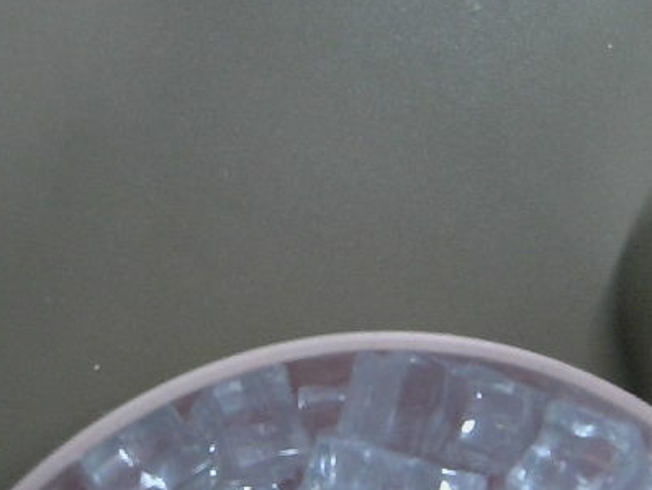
[request] Camera-to-surface at [23, 431] range?
[reply] Estimated at 233 millimeters.
[request] Distance of the surface at [117, 317] from the lens?
[reply] The surface at [117, 317] sits about 236 millimeters away.
[request] Estimate depth: the surface at [364, 338].
[reply] Somewhere near 181 millimeters.
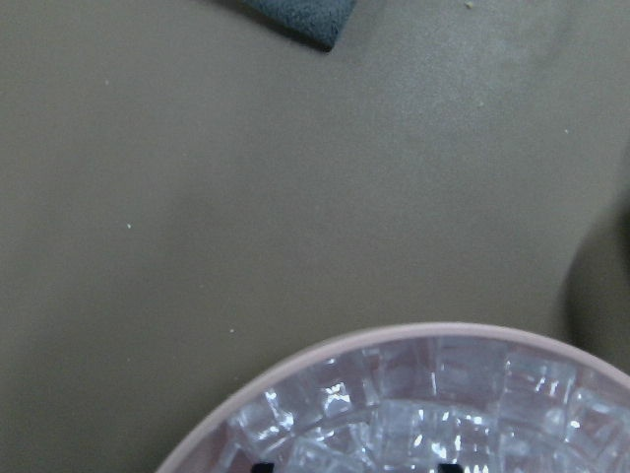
[request] Camera-to-surface at [151, 157] range?
[reply] Estimated at 216 millimeters.
[request] Distance of the surface at [195, 448] from the lens?
[reply] The surface at [195, 448] sits about 172 millimeters away.
[request] Estimate depth: the surface at [175, 123].
[reply] Somewhere near 217 millimeters.
